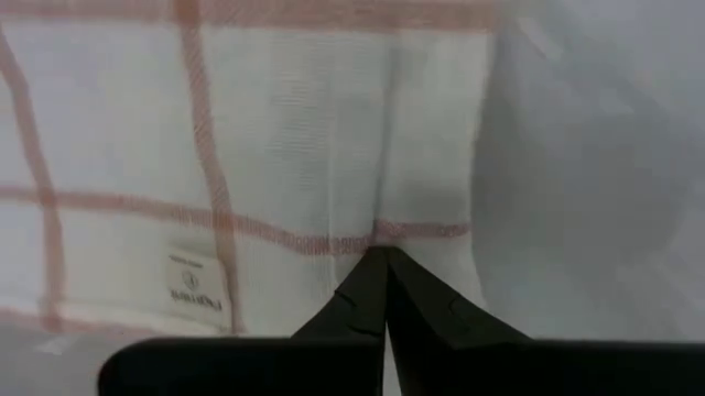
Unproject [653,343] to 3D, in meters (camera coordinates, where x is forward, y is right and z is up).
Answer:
(0.036, 0.030, -0.015)

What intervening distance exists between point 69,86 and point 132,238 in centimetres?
5.5

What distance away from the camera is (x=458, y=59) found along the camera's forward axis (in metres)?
0.094

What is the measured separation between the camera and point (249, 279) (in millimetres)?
129

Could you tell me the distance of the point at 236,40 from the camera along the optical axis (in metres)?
0.101

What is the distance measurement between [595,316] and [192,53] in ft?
0.484

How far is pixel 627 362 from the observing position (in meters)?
0.035

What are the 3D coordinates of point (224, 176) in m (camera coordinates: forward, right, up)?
(0.117, -0.042, 0.008)

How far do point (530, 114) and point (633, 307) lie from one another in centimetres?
6.9

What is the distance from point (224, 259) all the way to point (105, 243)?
5.0 cm

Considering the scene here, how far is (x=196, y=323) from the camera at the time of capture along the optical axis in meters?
0.141

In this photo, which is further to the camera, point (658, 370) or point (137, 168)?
point (137, 168)

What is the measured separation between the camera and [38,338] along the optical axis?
168 mm

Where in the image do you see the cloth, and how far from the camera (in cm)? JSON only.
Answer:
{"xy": [355, 198], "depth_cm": 11.1}

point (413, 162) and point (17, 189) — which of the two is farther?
point (17, 189)

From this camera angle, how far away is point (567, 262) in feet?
0.352

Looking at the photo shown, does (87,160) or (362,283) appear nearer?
(362,283)

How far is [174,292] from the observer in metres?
0.138

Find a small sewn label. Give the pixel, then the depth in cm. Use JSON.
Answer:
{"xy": [198, 288], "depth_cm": 13.4}
